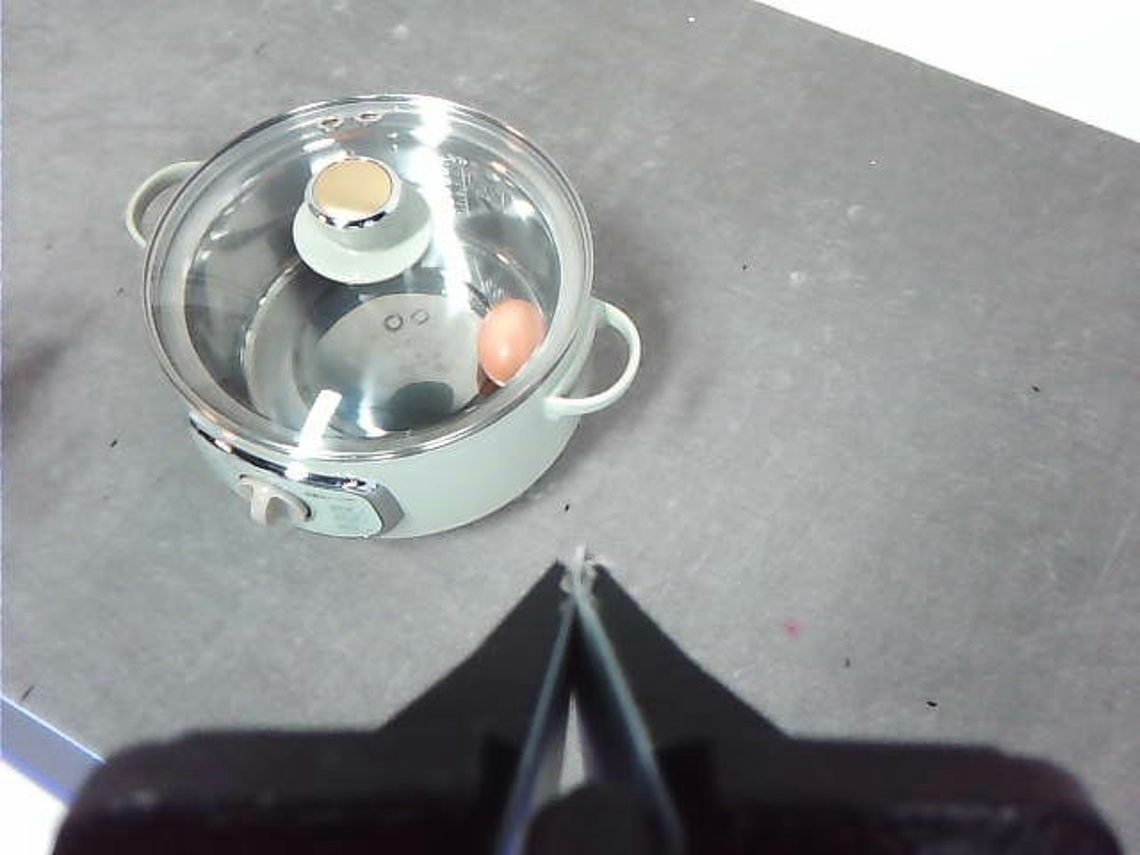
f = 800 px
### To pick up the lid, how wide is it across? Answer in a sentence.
My estimate is 23.3 cm.

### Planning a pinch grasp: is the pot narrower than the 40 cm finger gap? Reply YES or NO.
YES

